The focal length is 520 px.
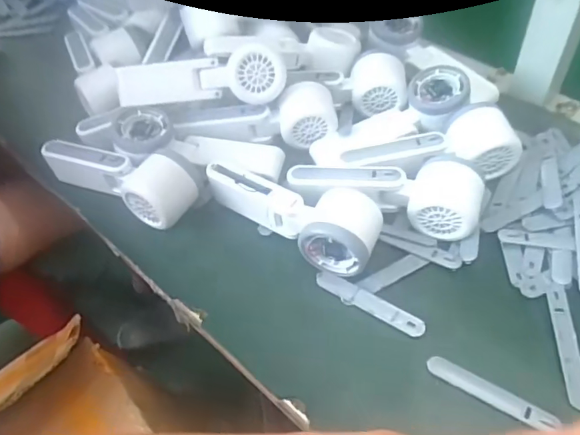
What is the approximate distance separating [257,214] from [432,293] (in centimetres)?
16.3

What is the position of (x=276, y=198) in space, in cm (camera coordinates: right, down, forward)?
(-1.2, -1.6, 44.0)

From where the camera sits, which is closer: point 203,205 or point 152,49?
point 203,205

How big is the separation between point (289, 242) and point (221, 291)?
7.3cm

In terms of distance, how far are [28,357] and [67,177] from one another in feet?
0.86

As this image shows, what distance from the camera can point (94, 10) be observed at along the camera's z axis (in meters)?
0.66

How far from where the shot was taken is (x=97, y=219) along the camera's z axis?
48.4 centimetres

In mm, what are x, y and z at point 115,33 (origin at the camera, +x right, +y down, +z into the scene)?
(-211, -221, 624)

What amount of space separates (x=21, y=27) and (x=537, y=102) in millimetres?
653

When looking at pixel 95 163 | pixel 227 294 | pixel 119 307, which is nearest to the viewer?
pixel 227 294

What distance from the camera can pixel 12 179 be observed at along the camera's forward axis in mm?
793

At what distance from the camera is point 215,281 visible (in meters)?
0.45

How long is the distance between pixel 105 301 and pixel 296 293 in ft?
2.51

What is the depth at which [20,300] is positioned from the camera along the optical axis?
85.0cm

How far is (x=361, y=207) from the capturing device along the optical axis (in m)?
0.43

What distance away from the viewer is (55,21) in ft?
2.38

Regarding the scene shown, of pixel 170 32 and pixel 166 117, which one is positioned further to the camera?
pixel 170 32

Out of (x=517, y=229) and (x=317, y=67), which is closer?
(x=517, y=229)

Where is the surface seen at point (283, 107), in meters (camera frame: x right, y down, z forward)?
(-0.007, -0.108, 0.511)

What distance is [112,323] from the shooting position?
1.10 metres

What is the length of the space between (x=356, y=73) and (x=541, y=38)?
0.606 ft

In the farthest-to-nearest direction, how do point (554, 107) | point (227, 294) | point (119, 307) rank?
point (119, 307) > point (554, 107) > point (227, 294)

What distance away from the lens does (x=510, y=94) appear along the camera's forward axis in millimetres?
549
